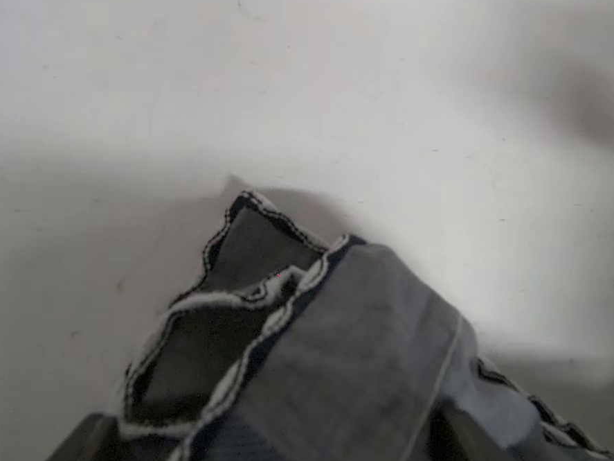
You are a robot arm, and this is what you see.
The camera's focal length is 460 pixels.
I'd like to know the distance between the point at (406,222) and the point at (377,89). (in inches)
The actual distance between the point at (406,222) and the point at (377,89) is close to 1.7 inches.
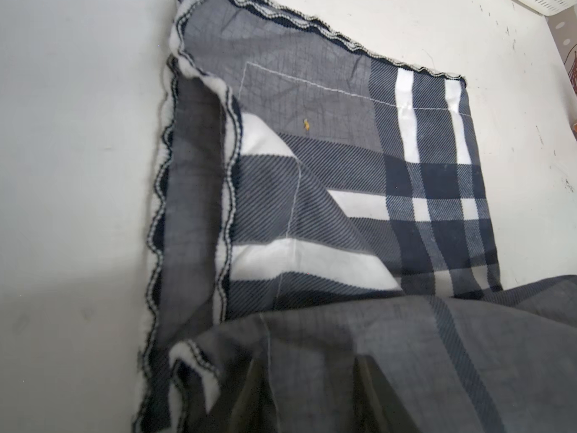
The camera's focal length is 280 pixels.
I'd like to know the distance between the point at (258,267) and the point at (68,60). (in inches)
The actual distance between the point at (258,267) and the point at (68,60) is close to 3.5 inches.
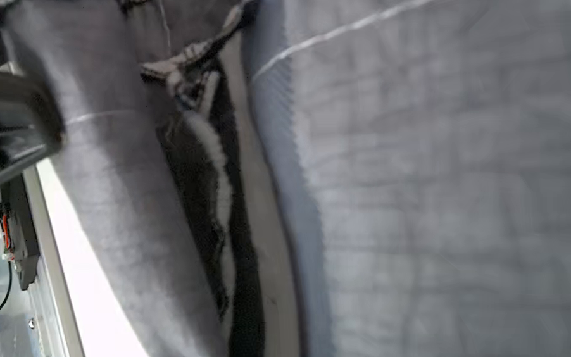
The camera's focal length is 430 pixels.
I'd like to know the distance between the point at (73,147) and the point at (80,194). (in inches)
The actual distance between the point at (73,147) and the point at (80,194) is close to 0.4 inches.
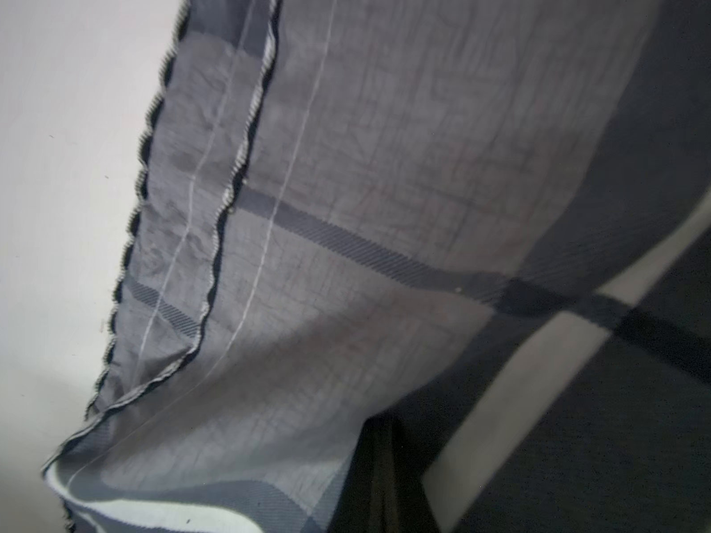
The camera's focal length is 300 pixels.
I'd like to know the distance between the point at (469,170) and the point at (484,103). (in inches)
The actual distance between the point at (469,170) and the point at (484,103) is close to 0.6 inches.
